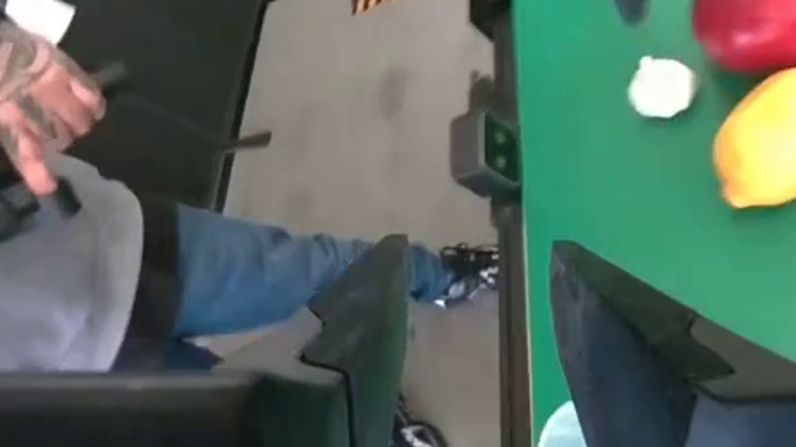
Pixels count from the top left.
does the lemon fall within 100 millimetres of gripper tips No.
